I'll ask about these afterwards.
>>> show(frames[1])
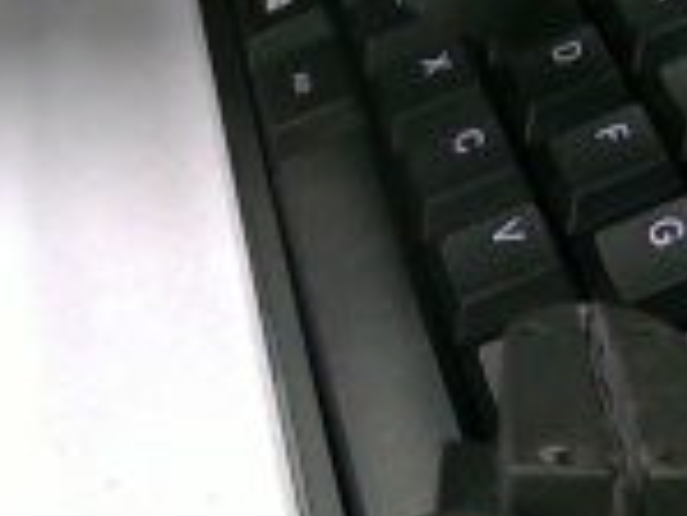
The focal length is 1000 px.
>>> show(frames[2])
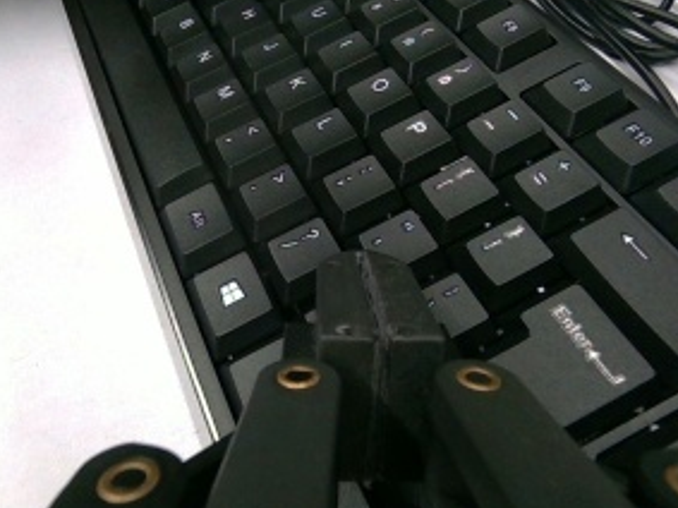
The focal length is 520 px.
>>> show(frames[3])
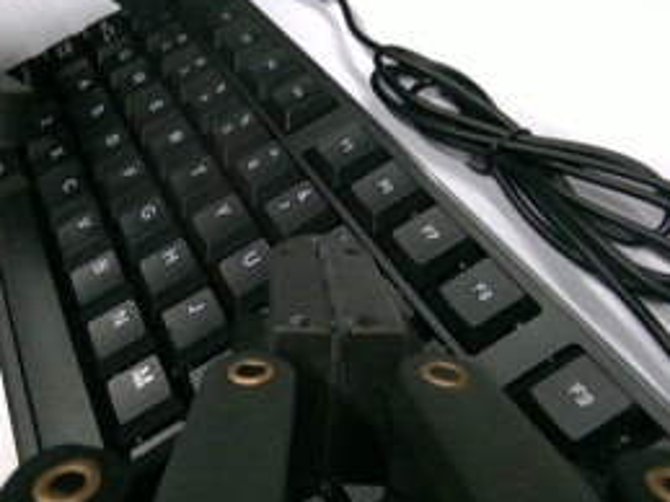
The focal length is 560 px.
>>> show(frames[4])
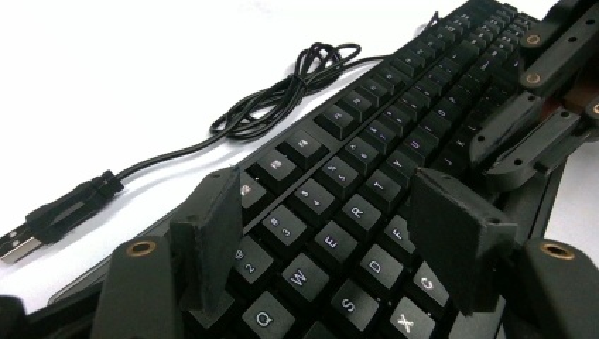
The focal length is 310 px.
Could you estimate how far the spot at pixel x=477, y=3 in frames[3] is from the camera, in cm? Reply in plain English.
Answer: Seen from the camera, the spot at pixel x=477, y=3 in frames[3] lies at a depth of 22.0 centimeters.
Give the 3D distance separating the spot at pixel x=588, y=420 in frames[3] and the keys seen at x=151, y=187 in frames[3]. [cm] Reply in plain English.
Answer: The distance of the spot at pixel x=588, y=420 in frames[3] from the keys seen at x=151, y=187 in frames[3] is about 12.6 centimeters.
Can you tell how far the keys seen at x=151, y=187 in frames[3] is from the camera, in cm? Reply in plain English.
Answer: Relative to the camera, the keys seen at x=151, y=187 in frames[3] sits at a depth of 16.6 centimeters.
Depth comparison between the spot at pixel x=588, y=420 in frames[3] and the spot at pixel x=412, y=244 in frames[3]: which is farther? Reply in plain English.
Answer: In terms of distance to the camera, between the spot at pixel x=588, y=420 in frames[3] and the spot at pixel x=412, y=244 in frames[3] the larger belongs to the spot at pixel x=412, y=244 in frames[3].
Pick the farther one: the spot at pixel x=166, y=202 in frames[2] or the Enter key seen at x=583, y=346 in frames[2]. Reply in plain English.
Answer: Of the spot at pixel x=166, y=202 in frames[2] and the Enter key seen at x=583, y=346 in frames[2], the one sitting further away is the spot at pixel x=166, y=202 in frames[2].
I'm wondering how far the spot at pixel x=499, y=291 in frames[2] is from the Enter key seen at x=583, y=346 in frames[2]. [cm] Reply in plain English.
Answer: The actual distance between the Enter key seen at x=583, y=346 in frames[2] and the spot at pixel x=499, y=291 in frames[2] is close to 1.8 centimeters.
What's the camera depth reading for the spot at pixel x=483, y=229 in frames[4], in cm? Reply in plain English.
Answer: The z-distance from the camera to the spot at pixel x=483, y=229 in frames[4] is 6.3 centimeters.
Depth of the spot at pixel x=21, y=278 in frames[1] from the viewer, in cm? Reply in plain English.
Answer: As far as I can tell, the spot at pixel x=21, y=278 in frames[1] is 18.9 centimeters from the camera.
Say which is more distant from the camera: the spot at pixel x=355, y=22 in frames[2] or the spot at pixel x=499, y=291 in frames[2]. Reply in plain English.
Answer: Ranking the spot at pixel x=355, y=22 in frames[2] and the spot at pixel x=499, y=291 in frames[2] by depth, the farther comes out as the spot at pixel x=355, y=22 in frames[2].
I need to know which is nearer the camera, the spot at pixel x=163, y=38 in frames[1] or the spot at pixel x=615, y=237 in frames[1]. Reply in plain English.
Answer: Comparing the spot at pixel x=163, y=38 in frames[1] with the spot at pixel x=615, y=237 in frames[1], the nearer to the camera is the spot at pixel x=615, y=237 in frames[1].
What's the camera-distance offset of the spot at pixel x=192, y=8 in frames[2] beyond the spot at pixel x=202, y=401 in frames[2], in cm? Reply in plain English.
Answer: Along the optical axis, the spot at pixel x=192, y=8 in frames[2] is offset behind the spot at pixel x=202, y=401 in frames[2] by 5.5 centimeters.
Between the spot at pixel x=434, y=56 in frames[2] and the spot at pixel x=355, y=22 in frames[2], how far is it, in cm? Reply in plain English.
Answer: The distance from the spot at pixel x=355, y=22 in frames[2] to the spot at pixel x=434, y=56 in frames[2] is 3.2 centimeters.
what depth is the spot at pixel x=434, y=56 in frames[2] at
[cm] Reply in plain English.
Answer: The spot at pixel x=434, y=56 in frames[2] has a depth from the camera of 14.4 centimeters.
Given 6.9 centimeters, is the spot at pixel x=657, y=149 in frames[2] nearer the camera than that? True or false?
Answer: false
